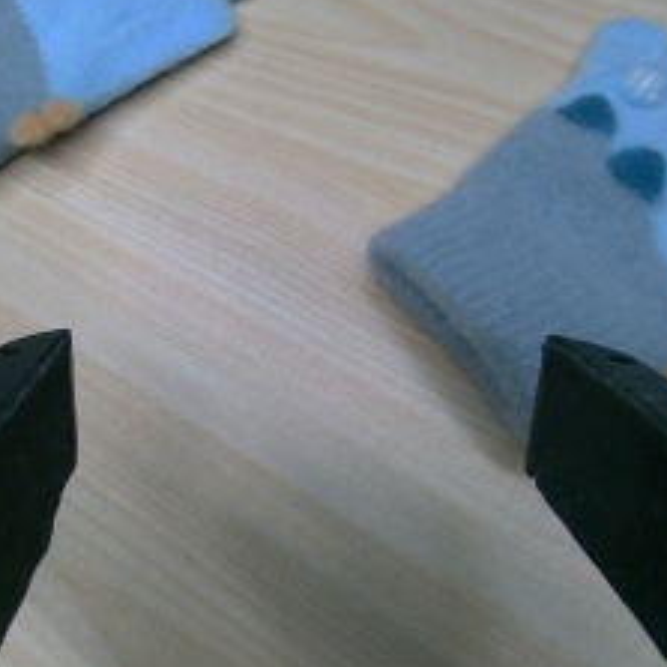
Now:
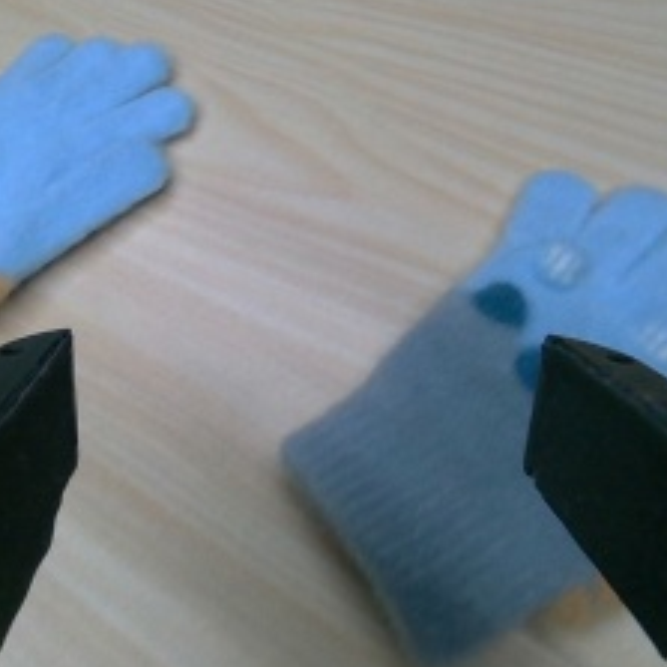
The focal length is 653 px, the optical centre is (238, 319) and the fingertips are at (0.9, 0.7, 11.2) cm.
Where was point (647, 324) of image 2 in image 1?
out of view
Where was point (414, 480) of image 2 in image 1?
[514, 258]
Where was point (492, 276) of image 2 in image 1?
[575, 94]
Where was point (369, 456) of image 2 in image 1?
[466, 240]
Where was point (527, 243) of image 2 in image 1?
[608, 71]
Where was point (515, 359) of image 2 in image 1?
[608, 160]
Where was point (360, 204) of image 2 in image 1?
[430, 53]
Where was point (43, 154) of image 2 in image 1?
[107, 1]
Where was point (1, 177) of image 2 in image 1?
[65, 21]
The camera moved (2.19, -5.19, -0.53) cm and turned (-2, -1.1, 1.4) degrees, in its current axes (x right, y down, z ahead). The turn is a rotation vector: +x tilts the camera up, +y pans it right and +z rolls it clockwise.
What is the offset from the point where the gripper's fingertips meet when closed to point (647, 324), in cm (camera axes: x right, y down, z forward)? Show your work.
Same point in image 1: out of view, so can't triangulate
Estimated depth ≈ 15.0 cm
Right of the camera = (x - centre x) · depth / focal length = (647 - 238) · 15.0 / 653 = 9.4 cm
Down from the camera = (y - centre y) · depth / focal length = (324 - 319) · 15.0 / 653 = 0.1 cm
Offset = (right, down, depth) - fingertips = (9.4, 0.1, 15.0) - (0.9, 0.7, 11.2) = (8.5, -0.6, 3.8) cm
Would closing now pinch that exact spot? no
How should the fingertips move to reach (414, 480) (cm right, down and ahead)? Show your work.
Same point in image 1: (514, 258)
Lens distortion: small
Corrected for the turn = (514, 258) rotated by (2, 1.1, -1.4) degrees = (528, 227)
Parallax in y = 227 - 480 = -253 px
Pixels from centre = 227 - 319 = -92 px
Depth = (focal length · move down - pixels from centre · move ahead) / parallax = (653 · (-5.19) - (-92) · (-0.53)) / (-253) = (-3389.07 - 48.76) / (-253) = -3437.83 / (-253) = 13.6 cm
Right of the camera = (x - centre x) · depth / focal length = (414 - 238) · 13.6 / 653 = 3.7 cm
Down from the camera = (y - centre y) · depth / focal length = (480 - 319) · 13.6 / 653 = 3.4 cm
Offset = (right, down, depth) - fingertips = (3.7, 3.4, 13.6) - (0.9, 0.7, 11.2) = (2.8, 2.7, 2.4) cm
Would closing now pinch that exact spot? no
